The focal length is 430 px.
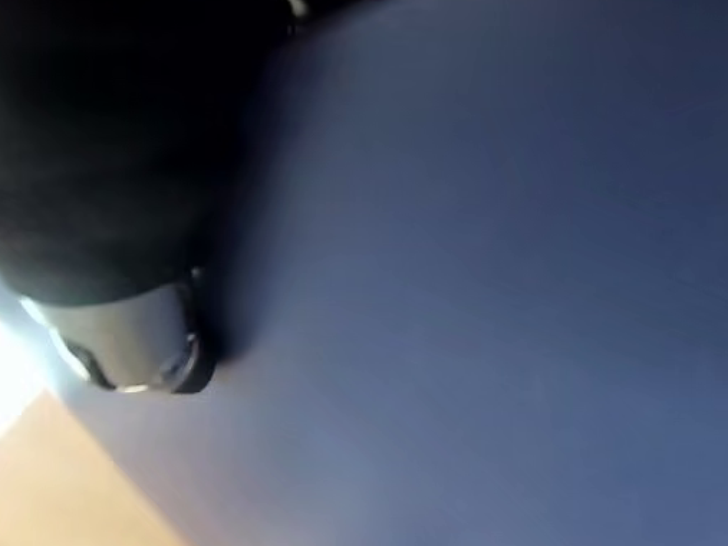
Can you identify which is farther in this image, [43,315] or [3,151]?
[43,315]

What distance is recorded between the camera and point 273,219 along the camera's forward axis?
7.1cm

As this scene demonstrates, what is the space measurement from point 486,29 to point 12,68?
0.048 metres

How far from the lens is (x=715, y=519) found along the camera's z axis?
0.054m

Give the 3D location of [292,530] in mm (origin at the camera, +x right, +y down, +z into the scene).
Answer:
(-19, 69, 118)

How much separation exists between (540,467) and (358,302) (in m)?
0.037

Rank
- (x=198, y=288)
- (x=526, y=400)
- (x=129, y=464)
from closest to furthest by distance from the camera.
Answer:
1. (x=526, y=400)
2. (x=198, y=288)
3. (x=129, y=464)

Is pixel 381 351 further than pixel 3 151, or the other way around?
pixel 381 351

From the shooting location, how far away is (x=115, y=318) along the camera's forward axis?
0.237 feet

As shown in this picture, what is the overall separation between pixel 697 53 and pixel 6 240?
0.080 meters

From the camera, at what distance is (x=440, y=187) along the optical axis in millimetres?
53

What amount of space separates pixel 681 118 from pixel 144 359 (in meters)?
0.085

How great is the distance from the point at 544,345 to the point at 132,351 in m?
0.067

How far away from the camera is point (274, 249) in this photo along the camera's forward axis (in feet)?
0.241

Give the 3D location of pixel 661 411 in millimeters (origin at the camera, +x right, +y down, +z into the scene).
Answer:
(36, 17, 52)

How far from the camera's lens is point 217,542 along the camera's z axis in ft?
0.475

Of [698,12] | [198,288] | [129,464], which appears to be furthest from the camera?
[129,464]

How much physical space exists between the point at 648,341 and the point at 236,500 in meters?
0.117

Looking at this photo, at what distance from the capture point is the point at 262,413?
0.097 meters

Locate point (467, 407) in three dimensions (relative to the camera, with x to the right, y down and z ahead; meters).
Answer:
(0.016, 0.021, 0.067)

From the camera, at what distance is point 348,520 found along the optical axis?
0.102 metres

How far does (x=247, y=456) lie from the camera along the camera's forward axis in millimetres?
110

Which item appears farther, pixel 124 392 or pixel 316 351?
pixel 124 392
